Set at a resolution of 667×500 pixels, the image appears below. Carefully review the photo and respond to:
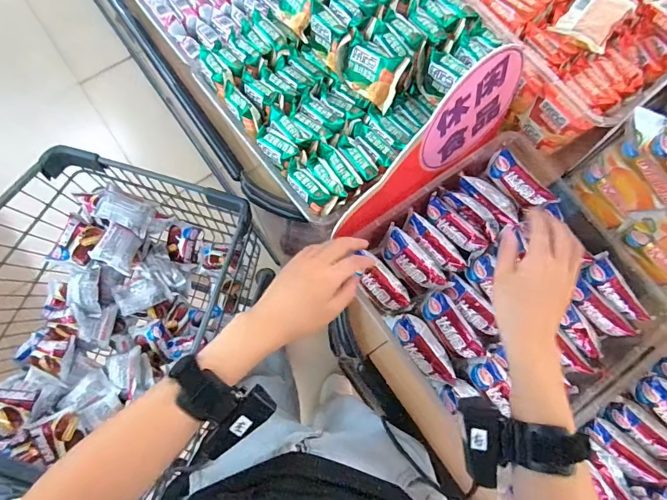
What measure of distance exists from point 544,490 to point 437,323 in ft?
0.614

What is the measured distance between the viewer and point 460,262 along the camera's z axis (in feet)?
1.564

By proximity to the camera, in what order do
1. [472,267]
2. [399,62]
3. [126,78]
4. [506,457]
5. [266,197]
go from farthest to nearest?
[126,78] > [266,197] > [472,267] > [399,62] > [506,457]

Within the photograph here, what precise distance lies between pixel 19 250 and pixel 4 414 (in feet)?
0.866

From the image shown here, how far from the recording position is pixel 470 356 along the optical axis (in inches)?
17.64

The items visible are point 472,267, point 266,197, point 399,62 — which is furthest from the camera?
point 266,197

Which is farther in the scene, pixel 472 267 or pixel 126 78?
pixel 126 78

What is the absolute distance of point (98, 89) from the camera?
1.537 meters

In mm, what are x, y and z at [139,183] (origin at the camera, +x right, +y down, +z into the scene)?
(-353, -121, 717)

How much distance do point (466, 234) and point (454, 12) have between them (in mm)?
259

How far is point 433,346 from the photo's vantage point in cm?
45.5

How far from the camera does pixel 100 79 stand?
151.9 centimetres

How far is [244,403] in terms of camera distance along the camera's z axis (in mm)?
353

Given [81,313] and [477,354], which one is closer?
[477,354]

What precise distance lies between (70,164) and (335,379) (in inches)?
36.01

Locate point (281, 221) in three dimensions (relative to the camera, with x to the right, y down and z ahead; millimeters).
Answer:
(-121, -66, 915)

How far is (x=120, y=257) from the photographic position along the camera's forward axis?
0.744 meters

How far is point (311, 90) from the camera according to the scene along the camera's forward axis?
19.31 inches

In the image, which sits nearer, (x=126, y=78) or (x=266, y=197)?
(x=266, y=197)

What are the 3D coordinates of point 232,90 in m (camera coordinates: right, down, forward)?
(-0.128, -0.202, 0.498)

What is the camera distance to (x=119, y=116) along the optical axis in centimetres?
163.5

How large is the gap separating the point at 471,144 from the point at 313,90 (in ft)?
0.691

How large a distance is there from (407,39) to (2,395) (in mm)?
784
